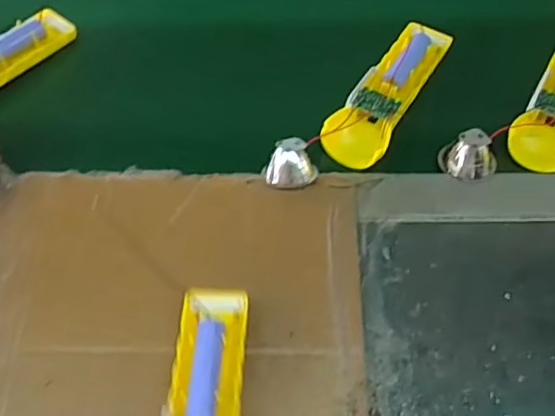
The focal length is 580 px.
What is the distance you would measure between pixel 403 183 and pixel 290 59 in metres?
0.158

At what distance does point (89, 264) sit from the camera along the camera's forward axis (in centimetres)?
40.6

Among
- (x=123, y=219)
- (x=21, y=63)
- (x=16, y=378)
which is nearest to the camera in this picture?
(x=16, y=378)

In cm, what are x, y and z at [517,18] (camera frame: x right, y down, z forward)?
(20.0, -15.8, 48.3)

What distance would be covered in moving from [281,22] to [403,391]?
0.319 m

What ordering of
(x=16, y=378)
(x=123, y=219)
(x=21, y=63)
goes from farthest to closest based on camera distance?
1. (x=21, y=63)
2. (x=123, y=219)
3. (x=16, y=378)

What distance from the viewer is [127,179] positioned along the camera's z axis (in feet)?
1.443

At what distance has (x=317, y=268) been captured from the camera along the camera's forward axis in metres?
0.402

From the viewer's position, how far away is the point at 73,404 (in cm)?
36.7

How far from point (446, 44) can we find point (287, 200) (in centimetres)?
19.1

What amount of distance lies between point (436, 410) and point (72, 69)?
1.315 ft

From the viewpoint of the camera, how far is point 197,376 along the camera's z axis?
0.344 m

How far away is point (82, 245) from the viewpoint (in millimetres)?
412

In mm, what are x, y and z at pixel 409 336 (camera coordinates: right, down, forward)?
(88, 86, 388)

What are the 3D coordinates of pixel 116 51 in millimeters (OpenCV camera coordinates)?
(-142, -138, 512)

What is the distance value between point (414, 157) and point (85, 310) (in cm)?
26.1

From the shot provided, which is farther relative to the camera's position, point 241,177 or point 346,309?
point 241,177

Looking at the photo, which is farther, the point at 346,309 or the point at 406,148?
the point at 406,148

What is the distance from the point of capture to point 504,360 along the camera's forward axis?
1.234ft

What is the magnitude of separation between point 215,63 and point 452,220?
0.814 feet

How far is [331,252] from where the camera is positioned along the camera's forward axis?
406mm

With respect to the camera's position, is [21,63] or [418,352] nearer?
[418,352]

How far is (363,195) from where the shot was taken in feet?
1.405
